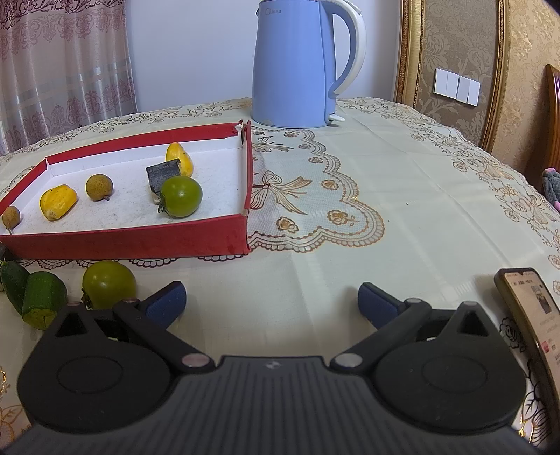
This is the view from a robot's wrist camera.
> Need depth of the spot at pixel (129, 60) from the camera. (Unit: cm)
~100.0 cm
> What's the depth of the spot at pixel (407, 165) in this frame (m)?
~0.309 m
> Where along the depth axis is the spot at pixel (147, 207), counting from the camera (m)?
~0.228 m
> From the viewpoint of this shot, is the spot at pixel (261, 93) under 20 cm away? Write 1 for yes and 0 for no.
0
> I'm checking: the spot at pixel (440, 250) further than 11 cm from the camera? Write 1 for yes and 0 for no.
1
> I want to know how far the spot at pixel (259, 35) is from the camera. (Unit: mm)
~352 mm
